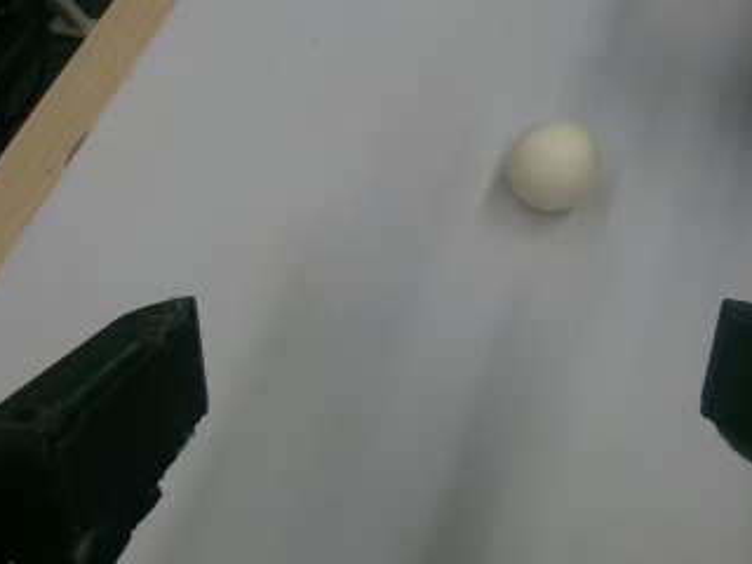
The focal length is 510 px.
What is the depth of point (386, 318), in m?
0.247
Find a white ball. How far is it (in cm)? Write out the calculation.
Location: (553, 170)
Edge pixels: (508, 166), (598, 166)
Size in pixels = 598 - 508 = 90 px
Physical size ≈ 3.8 cm
Depth = focal length * physical size / size in pixels = 510 * 3.8 / 90 = 21.5 cm
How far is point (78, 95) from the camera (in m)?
0.387
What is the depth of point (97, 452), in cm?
6.2
